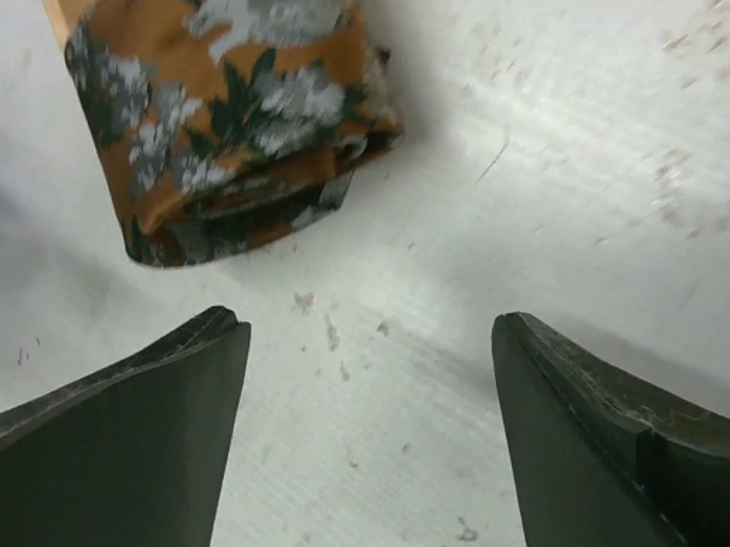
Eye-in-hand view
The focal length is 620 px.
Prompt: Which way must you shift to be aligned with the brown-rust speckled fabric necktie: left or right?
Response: left

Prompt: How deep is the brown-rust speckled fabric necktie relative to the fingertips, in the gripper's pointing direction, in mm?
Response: about 65 millimeters

